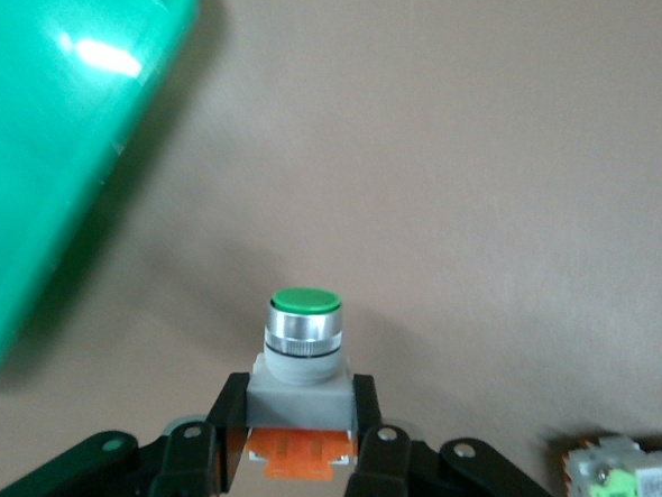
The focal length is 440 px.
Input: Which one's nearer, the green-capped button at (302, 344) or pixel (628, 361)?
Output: green-capped button at (302, 344)
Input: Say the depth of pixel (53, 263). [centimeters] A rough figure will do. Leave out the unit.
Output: 21
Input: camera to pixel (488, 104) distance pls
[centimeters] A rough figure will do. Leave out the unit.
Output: 21
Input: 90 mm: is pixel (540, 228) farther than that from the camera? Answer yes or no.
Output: Yes.
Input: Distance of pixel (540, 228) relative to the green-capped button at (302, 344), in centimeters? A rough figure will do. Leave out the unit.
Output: 14
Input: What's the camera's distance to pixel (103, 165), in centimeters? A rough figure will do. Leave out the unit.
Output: 20
